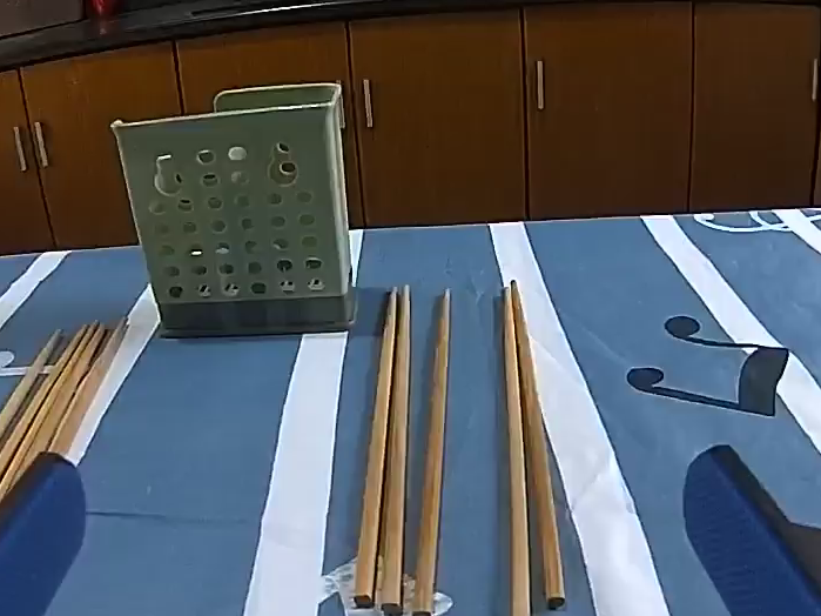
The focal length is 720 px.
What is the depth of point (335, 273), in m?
0.44
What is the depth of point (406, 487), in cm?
31.1
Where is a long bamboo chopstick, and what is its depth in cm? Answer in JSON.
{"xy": [439, 360], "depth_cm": 39.9}
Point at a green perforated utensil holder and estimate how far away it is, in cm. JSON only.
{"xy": [237, 195], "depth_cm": 41.4}
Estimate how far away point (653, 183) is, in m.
1.66
